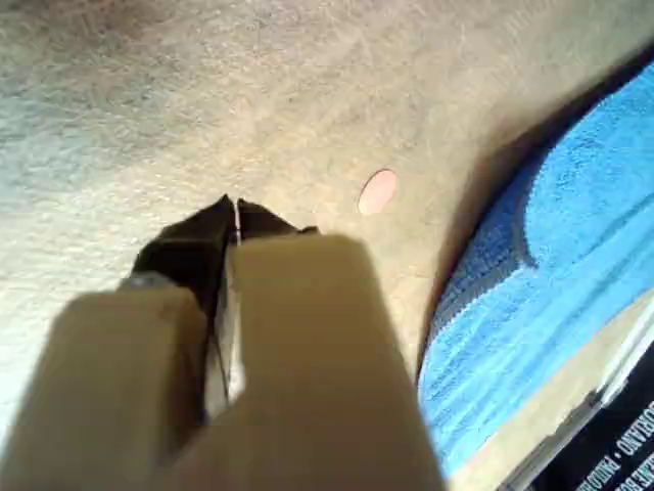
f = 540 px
Out of the spot at pixel (616, 467) and the spot at pixel (89, 268), closest to the camera is the spot at pixel (89, 268).
The camera sees the spot at pixel (126, 235) at a depth of 84 millimeters.
A string stretched from the spot at pixel (126, 235) to the spot at pixel (89, 268) would measure 8 millimeters.
The range from the camera to the spot at pixel (93, 133) is 71 millimeters.
